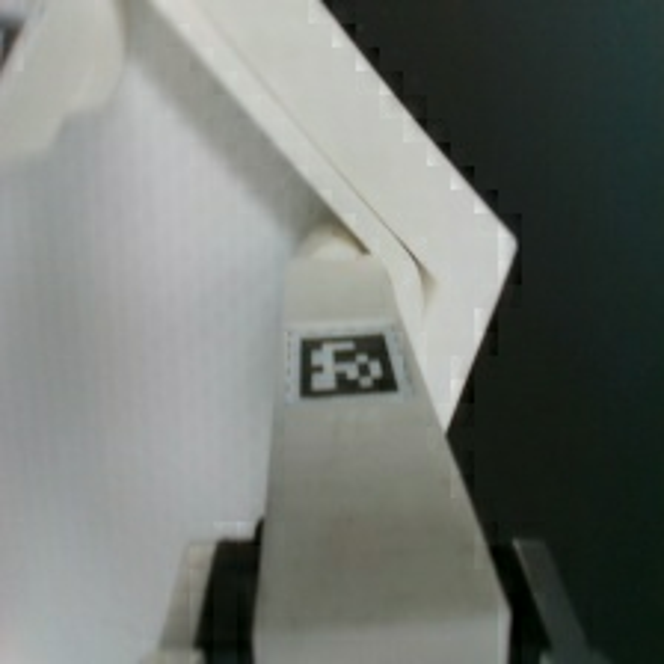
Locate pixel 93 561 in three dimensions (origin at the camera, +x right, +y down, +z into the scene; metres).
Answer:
(-0.100, 0.054, 0.193)

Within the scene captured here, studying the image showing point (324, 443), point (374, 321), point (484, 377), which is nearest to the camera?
point (324, 443)

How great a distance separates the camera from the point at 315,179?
15.2 centimetres

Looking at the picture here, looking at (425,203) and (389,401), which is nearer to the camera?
(389,401)

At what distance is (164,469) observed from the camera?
19.0 centimetres

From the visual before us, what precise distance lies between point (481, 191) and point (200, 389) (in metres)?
0.120

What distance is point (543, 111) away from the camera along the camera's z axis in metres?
0.183

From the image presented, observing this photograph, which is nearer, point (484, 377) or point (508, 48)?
point (508, 48)

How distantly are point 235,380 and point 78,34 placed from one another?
85mm

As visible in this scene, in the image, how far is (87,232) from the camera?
17.4 cm

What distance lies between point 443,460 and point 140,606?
0.163m

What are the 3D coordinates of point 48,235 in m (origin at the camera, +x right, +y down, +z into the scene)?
(-0.106, -0.019, 0.173)

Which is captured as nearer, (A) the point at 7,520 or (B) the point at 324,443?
(B) the point at 324,443

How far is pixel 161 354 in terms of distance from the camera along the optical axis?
0.599 feet

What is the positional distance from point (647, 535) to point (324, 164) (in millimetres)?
183

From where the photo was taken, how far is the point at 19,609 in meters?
0.193

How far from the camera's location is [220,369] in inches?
7.30

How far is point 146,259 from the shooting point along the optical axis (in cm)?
17.7

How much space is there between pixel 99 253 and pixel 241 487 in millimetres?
74

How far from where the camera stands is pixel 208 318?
18.2cm

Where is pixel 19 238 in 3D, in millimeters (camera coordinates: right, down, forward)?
(-116, -18, 172)

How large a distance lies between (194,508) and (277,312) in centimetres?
5.8

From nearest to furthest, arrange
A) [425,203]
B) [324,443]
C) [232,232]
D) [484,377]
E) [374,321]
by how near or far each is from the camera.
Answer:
[324,443]
[374,321]
[425,203]
[232,232]
[484,377]
